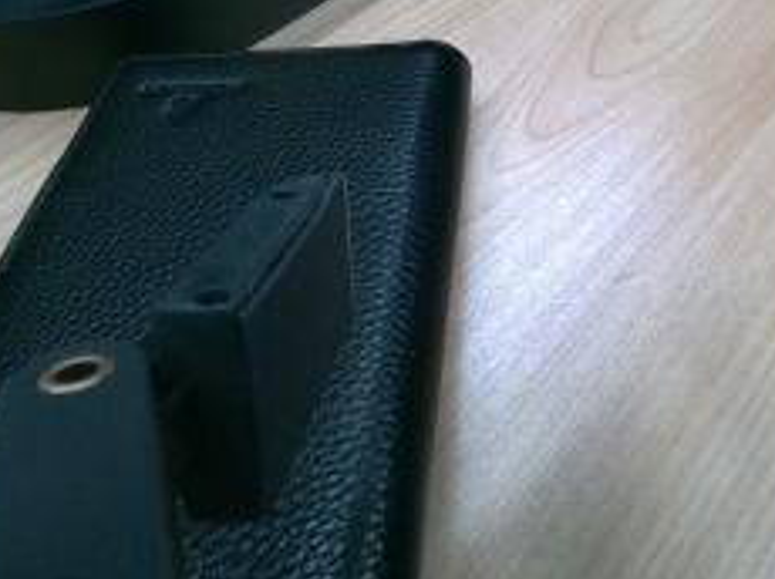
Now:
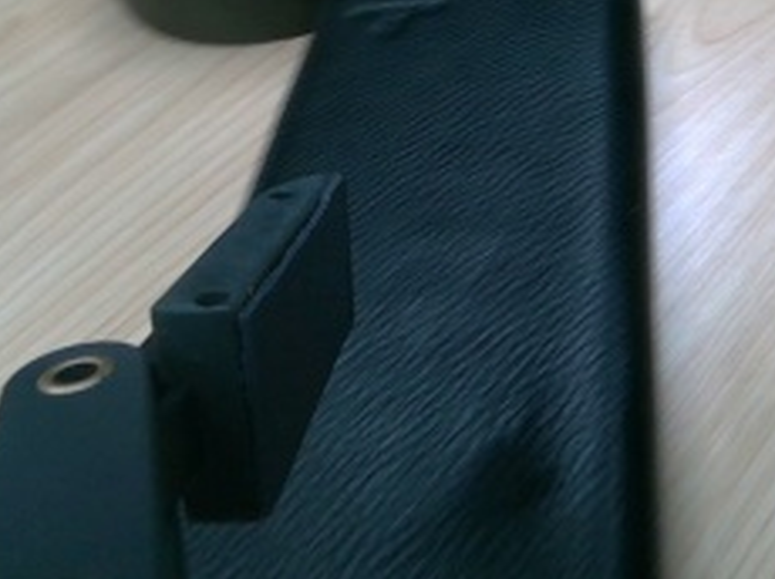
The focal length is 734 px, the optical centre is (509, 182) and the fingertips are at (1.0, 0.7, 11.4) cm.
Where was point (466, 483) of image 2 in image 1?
out of view
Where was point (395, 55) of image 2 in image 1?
[185, 140]
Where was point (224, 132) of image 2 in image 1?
out of view
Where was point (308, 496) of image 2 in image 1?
out of view
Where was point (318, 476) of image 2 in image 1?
out of view
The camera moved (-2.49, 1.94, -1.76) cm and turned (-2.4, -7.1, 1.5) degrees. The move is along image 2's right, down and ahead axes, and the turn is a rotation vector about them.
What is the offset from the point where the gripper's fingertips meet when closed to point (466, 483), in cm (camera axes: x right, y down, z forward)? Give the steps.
Same point in image 1: out of view, so can't triangulate
Estimated depth ≈ 12.2 cm
Right of the camera = (x - centre x) * depth / focal length = (466 - 509) * 12.2 / 734 = -0.7 cm
Down from the camera = (y - centre y) * depth / focal length = (483 - 182) * 12.2 / 734 = 5.0 cm
From the fingertips = (right, down, depth) - fingertips = (-0.7, 5.0, 12.2) - (1.0, 0.7, 11.4) = (-1.7, 4.3, 0.8) cm
Between the fingers? no
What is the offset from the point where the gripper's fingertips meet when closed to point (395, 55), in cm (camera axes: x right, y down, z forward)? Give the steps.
Same point in image 1: (185, 140)
Lens distortion: small
Corrected for the turn = (185, 140) rotated by (2.4, 7.1, -1.5) degrees = (286, 119)
Parallax in x = 286 - 395 = -109 px
Pixels from centre = 286 - 509 = -223 px
Depth = (focal length * move right - pixels from centre * move ahead) / parallax = (734 * (-2.49) - (-223) * (-1.76)) / (-109) = (-1827.66 - 392.48) / (-109) = -2220.14 / (-109) = 20.4 cm
Right of the camera = (x - centre x) * depth / focal length = (395 - 509) * 20.4 / 734 = -3.2 cm
Down from the camera = (y - centre y) * depth / focal length = (55 - 182) * 20.4 / 734 = -3.5 cm
From the fingertips = (right, down, depth) - fingertips = (-3.2, -3.5, 20.4) - (1.0, 0.7, 11.4) = (-4.2, -4.2, 9.0) cm
Between the fingers? no
